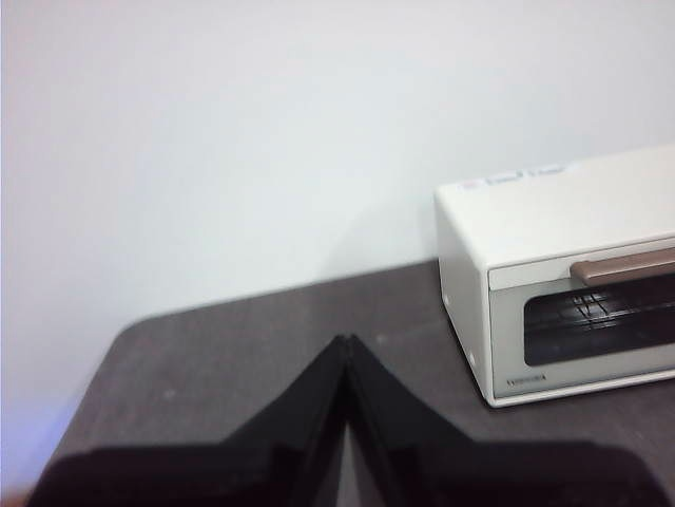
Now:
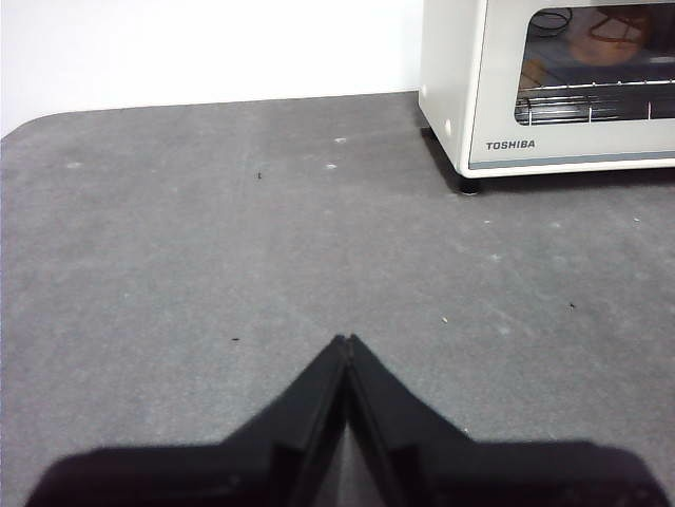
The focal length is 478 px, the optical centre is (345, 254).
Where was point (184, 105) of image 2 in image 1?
[243, 299]
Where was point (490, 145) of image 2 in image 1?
[510, 382]
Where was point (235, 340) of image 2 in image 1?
out of view
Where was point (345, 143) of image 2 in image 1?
[386, 343]
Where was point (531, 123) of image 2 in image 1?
[539, 364]
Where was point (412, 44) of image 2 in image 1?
[429, 225]
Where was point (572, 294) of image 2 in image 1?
out of view
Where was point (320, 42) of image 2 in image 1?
[351, 236]
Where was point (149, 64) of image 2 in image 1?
[213, 272]
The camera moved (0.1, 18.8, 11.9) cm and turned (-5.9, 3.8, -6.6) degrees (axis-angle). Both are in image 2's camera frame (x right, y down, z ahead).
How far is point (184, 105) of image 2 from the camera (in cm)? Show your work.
Same point in image 1: (243, 299)
Lens distortion: small
With the camera's turn undone = (243, 299) rotated by (5.9, -3.8, 6.6) degrees = (208, 236)
Parallax in y = 236 - 105 = 131 px
Pixels from centre = 236 - 254 = -18 px
Depth = (focal length * move down - pixels from centre * move ahead) / parallax = (478 * 18.8 - (-18) * 11.9) / 131 = (8986.4 - (-214.2)) / 131 = 9200.6 / 131 = 70.2 cm
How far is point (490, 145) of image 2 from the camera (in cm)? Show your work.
Same point in image 1: (510, 382)
Lens distortion: small
With the camera's turn undone = (510, 382) rotated by (5.9, -3.8, 6.6) degrees = (460, 344)
Parallax in y = 344 - 145 = 199 px
Pixels from centre = 344 - 254 = 90 px
Depth = (focal length * move down - pixels from centre * move ahead) / parallax = (478 * 18.8 - 90 * 11.9) / 199 = (8986.4 - 1071) / 199 = 7915.4 / 199 = 39.8 cm
